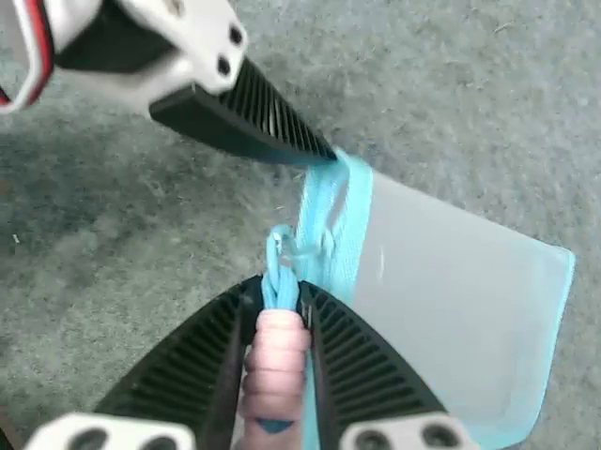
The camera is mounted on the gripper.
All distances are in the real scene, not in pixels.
The segment joining the point at (342, 127) and the point at (403, 295) has a length of one hundred twelve millimetres.
Seen from the camera, the point at (342, 127) lies at a depth of two hundred seventy-three millimetres.
The depth of the point at (396, 329) is two hundred forty-four millimetres.
